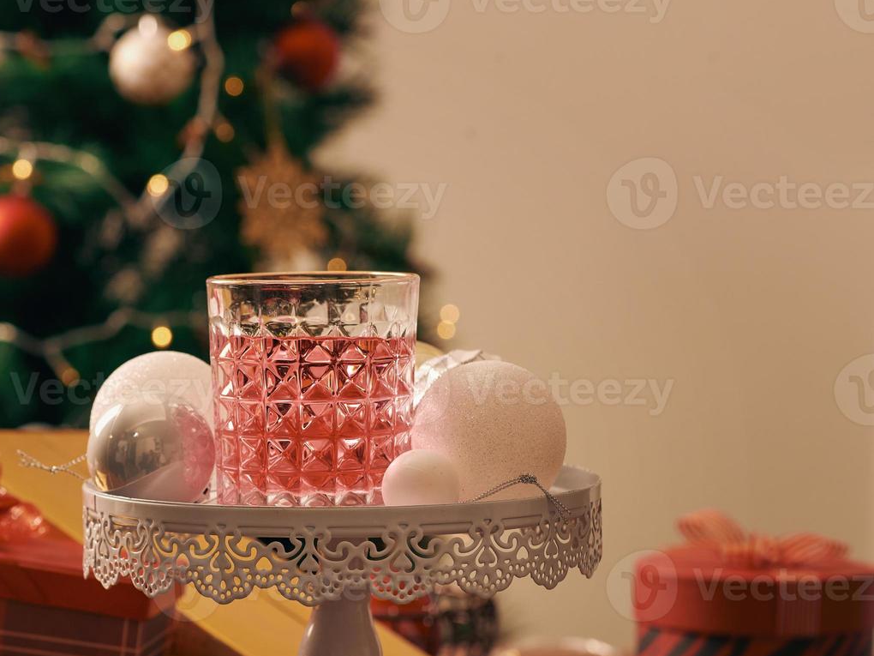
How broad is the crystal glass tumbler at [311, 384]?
around 8.3 centimeters
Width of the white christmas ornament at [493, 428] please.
around 6.1 centimeters
